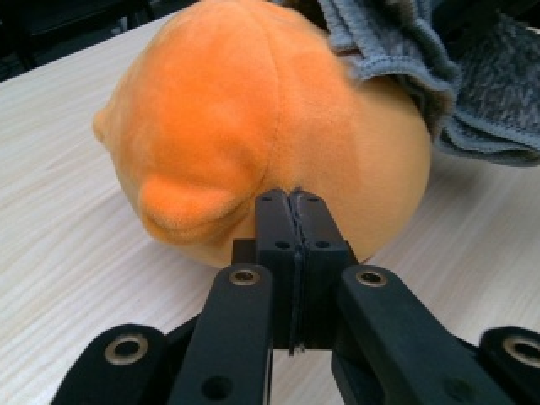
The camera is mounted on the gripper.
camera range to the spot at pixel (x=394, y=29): 13.6 centimetres
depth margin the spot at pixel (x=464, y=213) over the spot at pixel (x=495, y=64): 6.4 centimetres
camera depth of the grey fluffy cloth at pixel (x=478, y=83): 15.3 centimetres
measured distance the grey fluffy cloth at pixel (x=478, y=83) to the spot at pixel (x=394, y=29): 4.6 centimetres
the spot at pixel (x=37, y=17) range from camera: 106.6 centimetres
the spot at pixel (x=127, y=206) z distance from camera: 22.5 centimetres
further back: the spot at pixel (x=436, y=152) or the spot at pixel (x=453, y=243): the spot at pixel (x=436, y=152)
